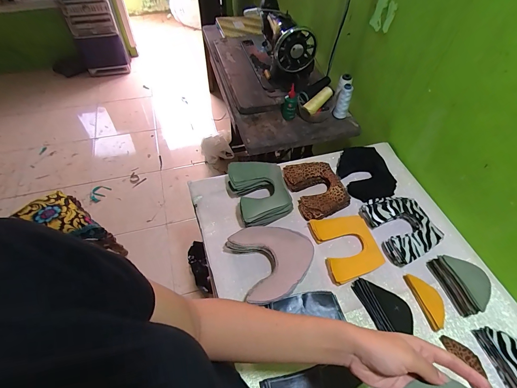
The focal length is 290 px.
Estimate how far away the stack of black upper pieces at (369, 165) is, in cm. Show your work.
Edges: (336, 174), (392, 174)
Physical size ≈ 15.0 cm
Size in pixels = 392 − 336 = 56 px
Distance from the camera = focal length × physical size ÷ size in pixels = 290 × 15.0 ÷ 56 = 77.7 cm
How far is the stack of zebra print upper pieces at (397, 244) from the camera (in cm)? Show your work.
Edges: (375, 198), (415, 260)
Physical size ≈ 17.1 cm
Size in pixels = √((415 − 375)² + (260 − 198)²) = 74 px
Distance from the camera = focal length × physical size ÷ size in pixels = 290 × 17.1 ÷ 74 = 67.0 cm
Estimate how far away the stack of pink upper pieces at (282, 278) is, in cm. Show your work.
Edges: (225, 245), (313, 245)
Physical size ≈ 19.1 cm
Size in pixels = 313 − 225 = 88 px
Distance from the camera = focal length × physical size ÷ size in pixels = 290 × 19.1 ÷ 88 = 62.9 cm
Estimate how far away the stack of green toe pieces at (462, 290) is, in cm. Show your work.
Edges: (443, 255), (482, 312)
Physical size ≈ 14.0 cm
Size in pixels = √((482 − 443)² + (312 − 255)²) = 69 px
Distance from the camera = focal length × physical size ÷ size in pixels = 290 × 14.0 ÷ 69 = 58.8 cm
